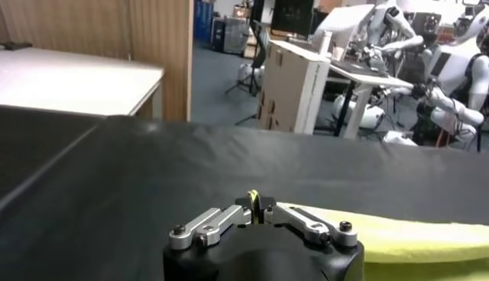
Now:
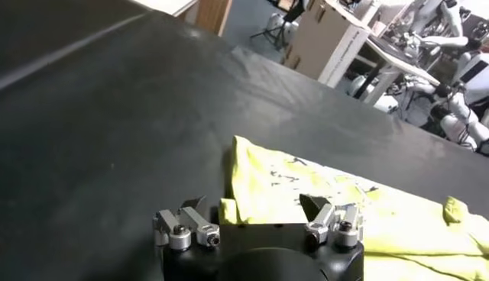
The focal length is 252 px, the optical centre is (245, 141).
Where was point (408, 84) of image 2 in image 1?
[385, 92]
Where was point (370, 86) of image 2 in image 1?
[352, 102]
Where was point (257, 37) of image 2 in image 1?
[232, 90]
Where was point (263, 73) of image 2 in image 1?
[230, 146]
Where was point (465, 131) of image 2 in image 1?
[458, 120]
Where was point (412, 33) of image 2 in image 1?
[371, 46]
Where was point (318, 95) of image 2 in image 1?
[293, 149]
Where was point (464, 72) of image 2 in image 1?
[431, 67]
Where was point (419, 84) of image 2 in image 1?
[396, 88]
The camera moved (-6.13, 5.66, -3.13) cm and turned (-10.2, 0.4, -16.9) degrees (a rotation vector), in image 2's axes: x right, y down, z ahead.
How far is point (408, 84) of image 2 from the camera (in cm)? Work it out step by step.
Match in image 1: (385, 92)
Lens distortion: small
With the camera's turn undone = (385, 92) rotated by (10.2, -0.4, 16.9) degrees = (403, 89)
Parallax in x = 403 - 408 = -5 px, too small to triangulate
Depth by eye ≈ 208.4 cm
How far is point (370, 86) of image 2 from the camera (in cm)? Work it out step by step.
Match in image 1: (352, 102)
Lens distortion: small
With the camera's turn undone = (352, 102) rotated by (10.2, -0.4, 16.9) degrees = (367, 89)
Parallax in x = 367 - 370 = -3 px, too small to triangulate
Depth by eye ≈ 271.3 cm
